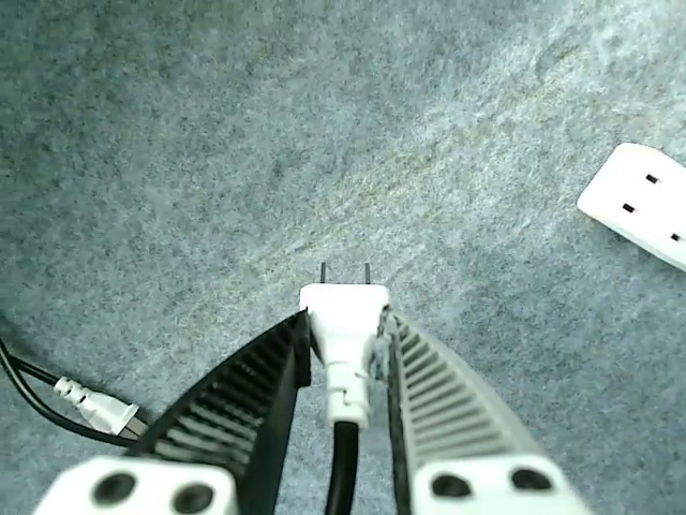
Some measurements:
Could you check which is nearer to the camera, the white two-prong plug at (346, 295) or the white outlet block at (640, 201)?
The white two-prong plug is nearer the lens.
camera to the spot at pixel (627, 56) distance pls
17.2 cm, roughly.
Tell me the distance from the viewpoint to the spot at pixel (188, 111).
The camera is 19.7 cm from the spot at pixel (188, 111).
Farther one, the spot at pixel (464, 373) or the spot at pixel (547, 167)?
The spot at pixel (547, 167) is further away.
